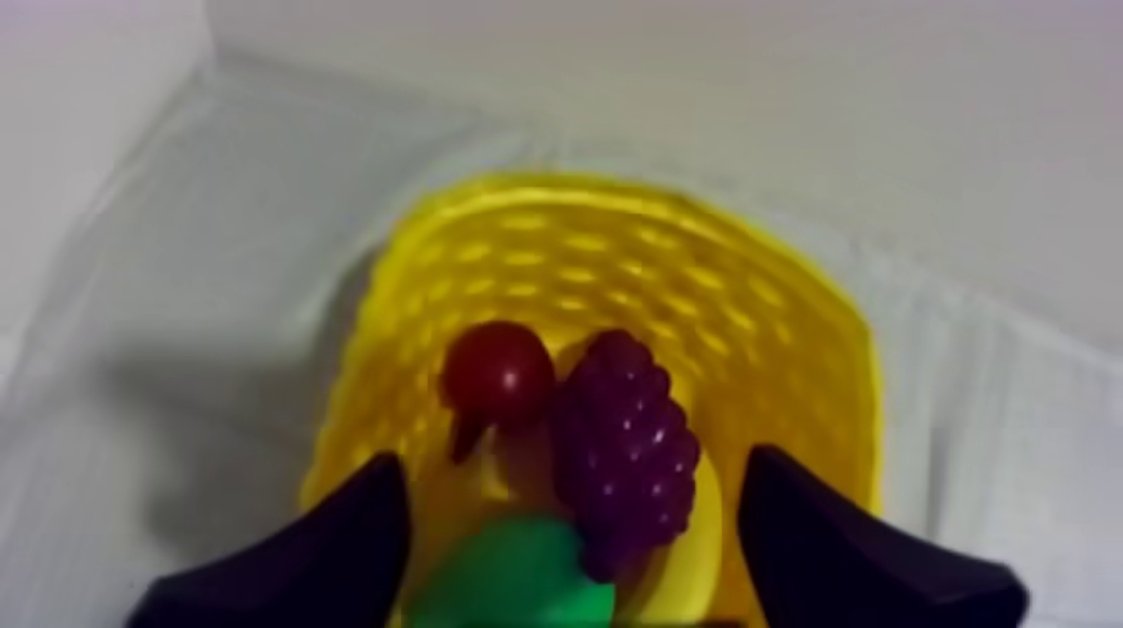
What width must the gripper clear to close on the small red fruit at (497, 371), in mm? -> 53
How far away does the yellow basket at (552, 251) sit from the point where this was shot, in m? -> 0.287
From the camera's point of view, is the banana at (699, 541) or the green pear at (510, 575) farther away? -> banana
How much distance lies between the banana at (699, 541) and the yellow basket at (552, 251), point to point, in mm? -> 148
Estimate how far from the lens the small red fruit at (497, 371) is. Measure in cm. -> 28.6
